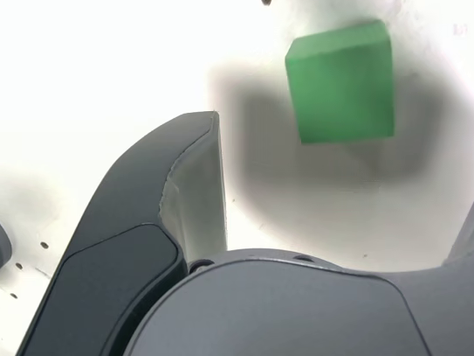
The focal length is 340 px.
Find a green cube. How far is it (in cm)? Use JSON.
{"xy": [341, 80], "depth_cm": 13.5}
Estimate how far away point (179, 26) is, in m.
0.19
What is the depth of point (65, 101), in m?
0.24
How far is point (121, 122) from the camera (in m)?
0.23
